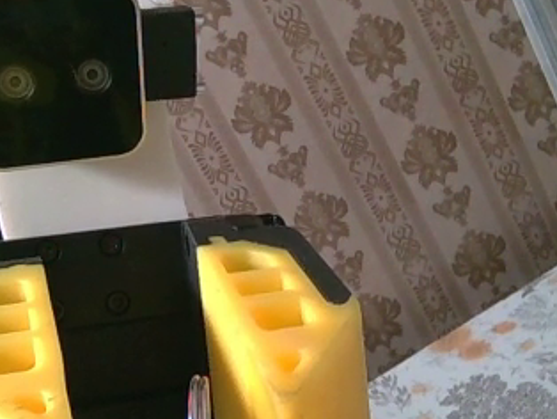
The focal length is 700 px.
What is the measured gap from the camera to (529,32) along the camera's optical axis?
80.3 centimetres

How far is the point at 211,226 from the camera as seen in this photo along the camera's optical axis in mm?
168

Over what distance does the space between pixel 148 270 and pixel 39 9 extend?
0.067m

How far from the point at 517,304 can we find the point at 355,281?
0.552 ft

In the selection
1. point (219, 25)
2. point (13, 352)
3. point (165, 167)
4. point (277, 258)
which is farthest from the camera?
point (219, 25)

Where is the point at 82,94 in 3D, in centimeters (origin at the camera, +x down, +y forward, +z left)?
(-2.8, 16.4, 4.7)

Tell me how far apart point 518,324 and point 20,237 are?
62.4 centimetres

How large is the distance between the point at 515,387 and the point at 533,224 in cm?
27.8

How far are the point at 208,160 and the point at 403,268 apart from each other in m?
0.258

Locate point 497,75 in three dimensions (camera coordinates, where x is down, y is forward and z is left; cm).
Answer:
(-14.7, 80.5, -23.9)

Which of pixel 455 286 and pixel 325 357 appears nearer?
pixel 325 357

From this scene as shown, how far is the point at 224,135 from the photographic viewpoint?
2.417 ft

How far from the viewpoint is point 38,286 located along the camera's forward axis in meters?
0.138

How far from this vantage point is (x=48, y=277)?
16.4cm

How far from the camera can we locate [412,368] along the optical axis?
72.2 cm

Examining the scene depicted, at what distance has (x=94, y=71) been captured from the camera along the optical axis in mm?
163

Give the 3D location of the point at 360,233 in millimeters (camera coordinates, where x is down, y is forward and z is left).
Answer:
(27, 792, -90)

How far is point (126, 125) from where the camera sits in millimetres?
171

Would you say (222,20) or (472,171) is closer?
(222,20)

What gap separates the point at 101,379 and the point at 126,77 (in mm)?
75

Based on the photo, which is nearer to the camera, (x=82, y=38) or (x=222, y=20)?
(x=82, y=38)

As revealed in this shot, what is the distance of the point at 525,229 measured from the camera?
844 mm

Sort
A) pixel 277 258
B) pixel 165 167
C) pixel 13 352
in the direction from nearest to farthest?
1. pixel 13 352
2. pixel 277 258
3. pixel 165 167
